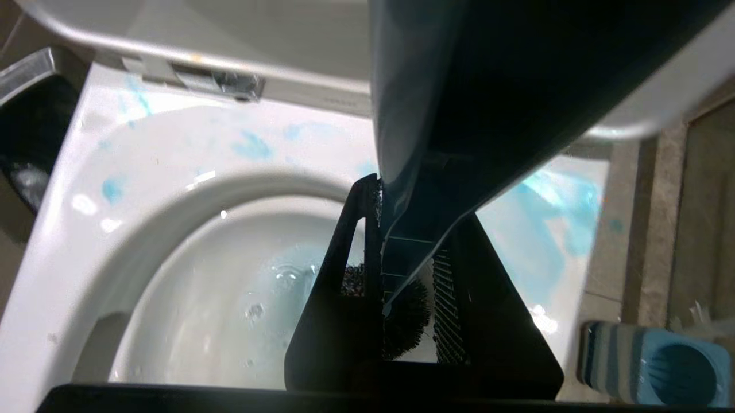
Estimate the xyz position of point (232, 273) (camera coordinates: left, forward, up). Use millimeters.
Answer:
(130, 355, -64)

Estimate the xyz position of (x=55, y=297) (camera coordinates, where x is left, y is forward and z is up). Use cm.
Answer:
(21.3, 24.9, -6.2)

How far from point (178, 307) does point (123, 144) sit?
0.15 meters

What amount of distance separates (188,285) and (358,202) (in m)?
0.28

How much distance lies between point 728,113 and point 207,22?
856 mm

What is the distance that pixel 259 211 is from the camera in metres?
0.32

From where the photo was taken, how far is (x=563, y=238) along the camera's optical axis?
236 mm

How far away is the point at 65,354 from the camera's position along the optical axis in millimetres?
250

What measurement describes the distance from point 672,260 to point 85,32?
2.666 ft

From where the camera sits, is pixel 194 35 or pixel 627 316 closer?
pixel 194 35

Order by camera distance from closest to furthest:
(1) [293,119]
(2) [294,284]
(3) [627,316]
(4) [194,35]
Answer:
1. (4) [194,35]
2. (1) [293,119]
3. (2) [294,284]
4. (3) [627,316]

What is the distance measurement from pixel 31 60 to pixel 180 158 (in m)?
0.33

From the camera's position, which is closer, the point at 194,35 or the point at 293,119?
the point at 194,35

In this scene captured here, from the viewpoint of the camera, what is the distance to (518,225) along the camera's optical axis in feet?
0.78

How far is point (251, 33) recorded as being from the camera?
19.7 centimetres

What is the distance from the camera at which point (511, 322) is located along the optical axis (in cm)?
7.6

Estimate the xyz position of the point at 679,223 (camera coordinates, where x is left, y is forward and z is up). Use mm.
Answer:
(-541, 622, -29)

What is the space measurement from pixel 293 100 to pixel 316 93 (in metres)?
0.02

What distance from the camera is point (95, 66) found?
0.27 meters

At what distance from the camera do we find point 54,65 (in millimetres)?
421

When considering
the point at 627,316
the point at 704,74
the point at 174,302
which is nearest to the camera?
the point at 704,74

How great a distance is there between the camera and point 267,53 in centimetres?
21.1

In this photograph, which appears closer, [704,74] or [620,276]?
[704,74]
